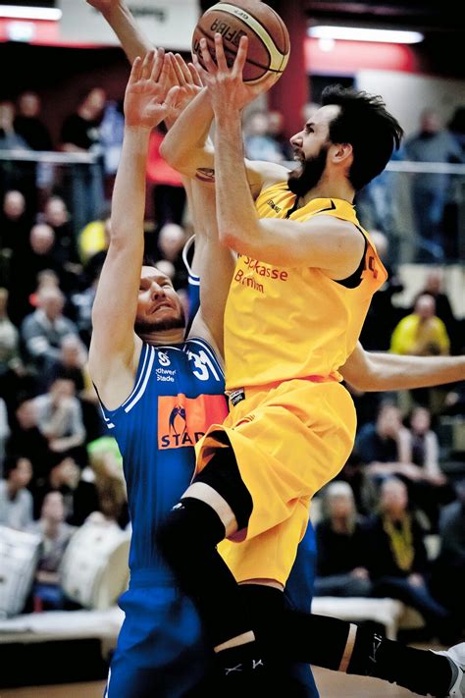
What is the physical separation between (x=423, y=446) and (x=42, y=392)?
3.67 m

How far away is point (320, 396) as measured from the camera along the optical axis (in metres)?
7.28

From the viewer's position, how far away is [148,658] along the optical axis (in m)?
6.98

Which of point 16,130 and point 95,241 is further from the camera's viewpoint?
point 16,130

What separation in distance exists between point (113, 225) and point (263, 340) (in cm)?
65

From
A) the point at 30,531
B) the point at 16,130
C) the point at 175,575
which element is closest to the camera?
the point at 175,575

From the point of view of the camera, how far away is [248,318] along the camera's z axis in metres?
7.36

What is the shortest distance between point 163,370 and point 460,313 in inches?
516

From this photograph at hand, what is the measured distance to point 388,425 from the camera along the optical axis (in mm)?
19047

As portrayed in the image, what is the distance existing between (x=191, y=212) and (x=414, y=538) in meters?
10.0

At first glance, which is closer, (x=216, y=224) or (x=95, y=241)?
(x=216, y=224)

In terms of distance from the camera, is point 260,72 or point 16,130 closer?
point 260,72

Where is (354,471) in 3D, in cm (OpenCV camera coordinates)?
(99, 99, 1850)

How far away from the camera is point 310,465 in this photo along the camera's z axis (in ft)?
23.6

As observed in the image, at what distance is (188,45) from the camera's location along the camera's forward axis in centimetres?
2403

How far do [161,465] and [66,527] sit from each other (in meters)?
8.98

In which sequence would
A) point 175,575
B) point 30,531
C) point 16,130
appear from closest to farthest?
point 175,575
point 30,531
point 16,130

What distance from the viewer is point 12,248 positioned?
18.3 m

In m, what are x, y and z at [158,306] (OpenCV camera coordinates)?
(-0.26, -0.15, 8.00)

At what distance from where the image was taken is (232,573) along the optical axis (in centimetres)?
690

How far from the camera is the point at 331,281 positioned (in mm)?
7344

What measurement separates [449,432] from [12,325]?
430 cm

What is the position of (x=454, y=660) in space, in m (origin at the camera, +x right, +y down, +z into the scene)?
(0.71, 0.99, 7.29)
